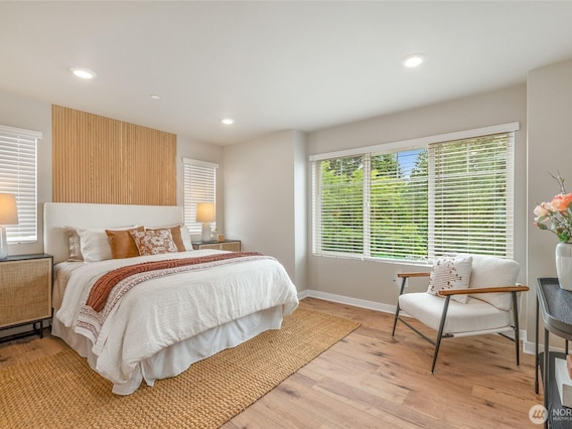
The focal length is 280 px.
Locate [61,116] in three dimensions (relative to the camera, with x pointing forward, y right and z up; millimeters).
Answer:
(3519, -2660, 1171)

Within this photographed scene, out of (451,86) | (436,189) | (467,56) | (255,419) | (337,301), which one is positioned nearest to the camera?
(255,419)

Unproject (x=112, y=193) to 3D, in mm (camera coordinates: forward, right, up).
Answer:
(3961, -2339, 279)

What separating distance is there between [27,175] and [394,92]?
4.12 m

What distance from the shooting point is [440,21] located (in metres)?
1.86

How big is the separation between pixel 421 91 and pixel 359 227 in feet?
6.12

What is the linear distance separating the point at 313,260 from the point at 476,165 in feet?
8.24

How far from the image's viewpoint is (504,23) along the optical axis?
187 centimetres

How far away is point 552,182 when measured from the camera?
2.37 m

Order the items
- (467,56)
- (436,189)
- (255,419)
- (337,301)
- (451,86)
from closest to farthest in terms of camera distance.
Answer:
1. (255,419)
2. (467,56)
3. (451,86)
4. (436,189)
5. (337,301)

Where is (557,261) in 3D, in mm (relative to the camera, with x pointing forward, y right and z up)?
(1767, 1770, -305)

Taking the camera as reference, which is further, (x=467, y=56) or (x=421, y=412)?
(x=467, y=56)

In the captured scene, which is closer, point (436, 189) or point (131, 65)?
point (131, 65)

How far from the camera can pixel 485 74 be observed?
2.53 metres

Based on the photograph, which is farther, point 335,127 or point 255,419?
point 335,127

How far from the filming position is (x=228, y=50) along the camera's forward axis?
88.7 inches

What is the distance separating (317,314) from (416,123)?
8.78 feet

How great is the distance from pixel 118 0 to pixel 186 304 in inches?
81.7

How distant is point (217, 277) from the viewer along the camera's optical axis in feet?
8.30

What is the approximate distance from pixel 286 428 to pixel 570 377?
157 cm

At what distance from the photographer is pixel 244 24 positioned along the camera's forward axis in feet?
6.39

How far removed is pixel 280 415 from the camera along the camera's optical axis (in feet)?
5.96

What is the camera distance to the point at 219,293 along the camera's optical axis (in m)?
2.50
